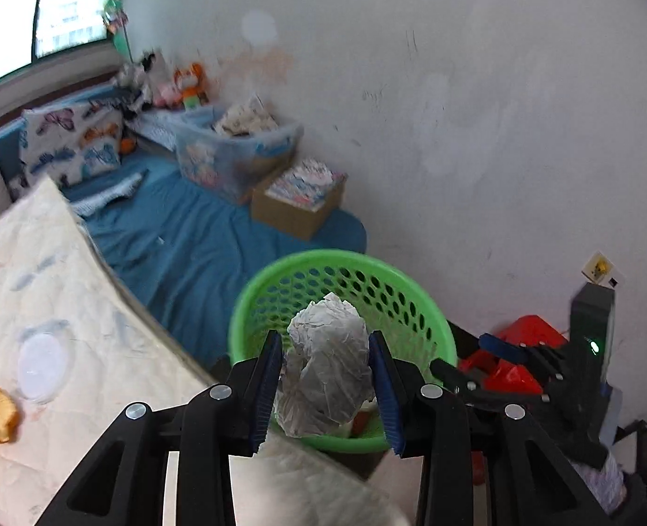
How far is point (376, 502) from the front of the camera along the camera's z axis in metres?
0.16

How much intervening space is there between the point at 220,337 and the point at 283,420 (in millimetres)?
517

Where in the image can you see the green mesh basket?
[398,290]

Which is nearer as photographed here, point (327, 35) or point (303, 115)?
point (327, 35)

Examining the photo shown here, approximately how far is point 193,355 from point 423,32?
38.60 inches

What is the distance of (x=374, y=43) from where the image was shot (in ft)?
2.12

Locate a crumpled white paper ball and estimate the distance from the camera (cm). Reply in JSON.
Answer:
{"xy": [326, 369], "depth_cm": 11.0}

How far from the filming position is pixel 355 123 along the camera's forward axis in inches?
32.56

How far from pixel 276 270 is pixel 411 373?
11.46 inches

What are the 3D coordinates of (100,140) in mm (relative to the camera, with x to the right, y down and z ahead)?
(-1050, -585, 963)

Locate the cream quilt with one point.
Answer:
(67,322)

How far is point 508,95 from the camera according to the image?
1.752ft

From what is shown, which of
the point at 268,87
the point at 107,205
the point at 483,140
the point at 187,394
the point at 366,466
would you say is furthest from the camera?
the point at 268,87

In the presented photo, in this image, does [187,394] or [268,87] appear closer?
[187,394]

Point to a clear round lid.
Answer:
(41, 364)

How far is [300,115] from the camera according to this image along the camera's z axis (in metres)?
0.91

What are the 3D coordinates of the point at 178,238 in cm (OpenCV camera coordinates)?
(-41.5, -7.2, 75.2)

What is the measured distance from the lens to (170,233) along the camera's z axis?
0.76 meters

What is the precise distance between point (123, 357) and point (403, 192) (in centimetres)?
84.3

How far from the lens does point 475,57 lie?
1.724 feet

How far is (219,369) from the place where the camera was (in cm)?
49.9
